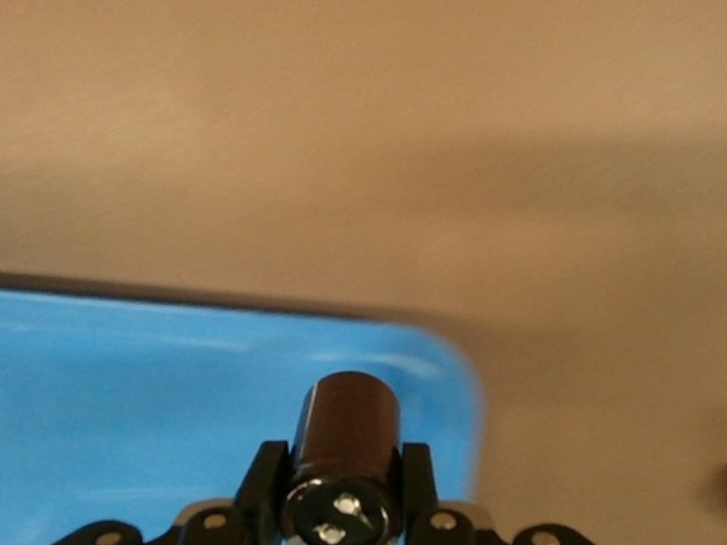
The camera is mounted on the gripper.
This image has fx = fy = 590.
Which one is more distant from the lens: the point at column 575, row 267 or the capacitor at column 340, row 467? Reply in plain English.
The point at column 575, row 267 is the more distant one.
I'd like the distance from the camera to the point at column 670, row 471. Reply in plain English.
Approximately 27.3 centimetres.
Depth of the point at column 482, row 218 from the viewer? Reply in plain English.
Roughly 24.7 centimetres from the viewpoint.
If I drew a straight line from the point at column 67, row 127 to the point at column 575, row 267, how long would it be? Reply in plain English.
The distance is about 21.9 centimetres.
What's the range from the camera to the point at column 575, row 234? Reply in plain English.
The depth is 24.9 centimetres.
